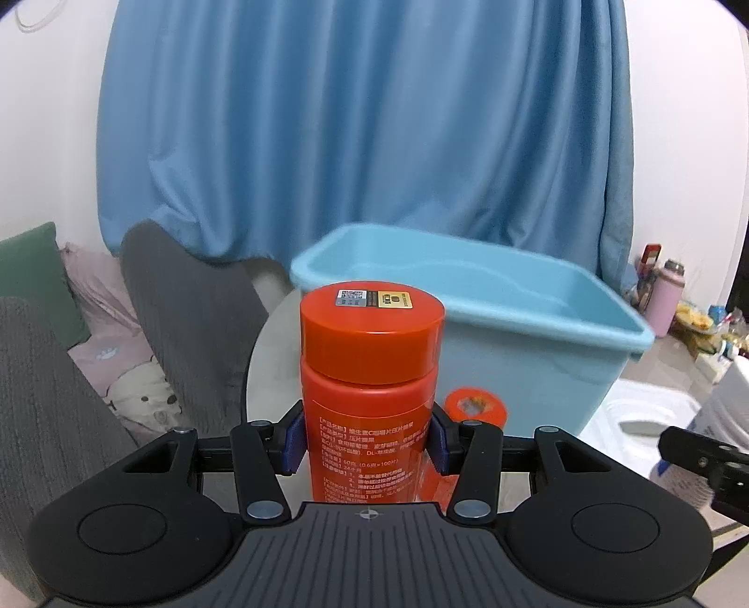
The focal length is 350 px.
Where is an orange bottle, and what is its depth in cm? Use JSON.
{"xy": [370, 336], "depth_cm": 9.2}
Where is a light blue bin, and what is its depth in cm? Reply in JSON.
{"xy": [537, 332], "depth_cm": 23.1}
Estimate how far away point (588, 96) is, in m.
0.623
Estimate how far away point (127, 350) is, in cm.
94.1
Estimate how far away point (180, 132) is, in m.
0.699
